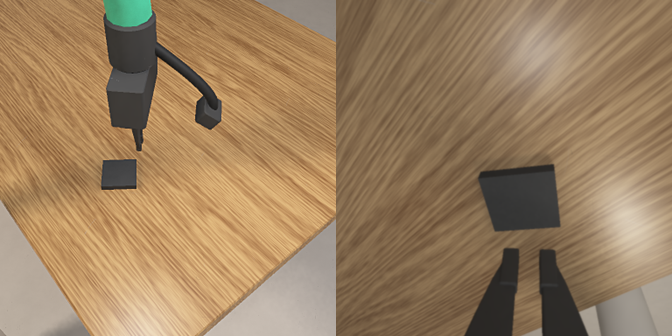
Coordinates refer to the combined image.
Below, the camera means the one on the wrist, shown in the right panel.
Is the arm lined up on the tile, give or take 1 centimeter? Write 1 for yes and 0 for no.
0
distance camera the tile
18.9 centimeters
